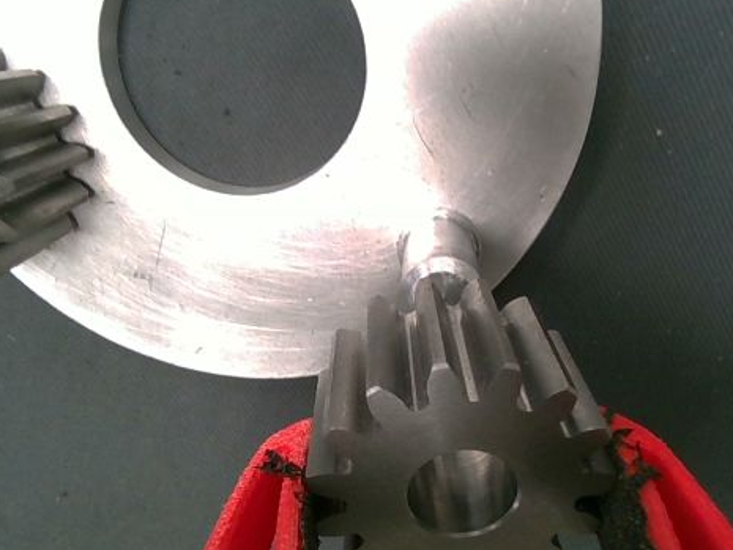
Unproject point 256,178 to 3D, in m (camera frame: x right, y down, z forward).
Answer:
(-0.023, -0.020, 0.130)

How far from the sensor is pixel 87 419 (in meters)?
0.160

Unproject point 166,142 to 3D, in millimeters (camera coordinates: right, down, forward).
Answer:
(-42, -28, 129)

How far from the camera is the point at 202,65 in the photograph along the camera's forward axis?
12.2 centimetres

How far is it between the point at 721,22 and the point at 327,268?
92mm

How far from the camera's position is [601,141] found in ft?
0.400

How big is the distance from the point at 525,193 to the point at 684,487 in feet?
0.215

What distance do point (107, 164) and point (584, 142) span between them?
9.7 centimetres

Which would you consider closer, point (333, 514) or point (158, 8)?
point (333, 514)

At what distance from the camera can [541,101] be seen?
113mm

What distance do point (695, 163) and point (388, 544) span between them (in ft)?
0.322

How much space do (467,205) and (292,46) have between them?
0.047m

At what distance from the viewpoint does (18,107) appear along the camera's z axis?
114mm

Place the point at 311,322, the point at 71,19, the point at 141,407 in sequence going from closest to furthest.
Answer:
the point at 71,19 < the point at 311,322 < the point at 141,407

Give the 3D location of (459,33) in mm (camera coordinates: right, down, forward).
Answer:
(17, -44, 109)

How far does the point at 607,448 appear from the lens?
3.11 inches

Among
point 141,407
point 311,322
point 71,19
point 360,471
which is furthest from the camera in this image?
point 141,407

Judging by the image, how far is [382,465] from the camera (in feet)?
0.256

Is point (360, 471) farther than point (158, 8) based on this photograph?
No

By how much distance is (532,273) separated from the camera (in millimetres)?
135

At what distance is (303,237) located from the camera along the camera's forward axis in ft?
0.418

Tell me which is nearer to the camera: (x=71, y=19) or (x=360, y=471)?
(x=360, y=471)

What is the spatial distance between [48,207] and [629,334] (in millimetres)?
126
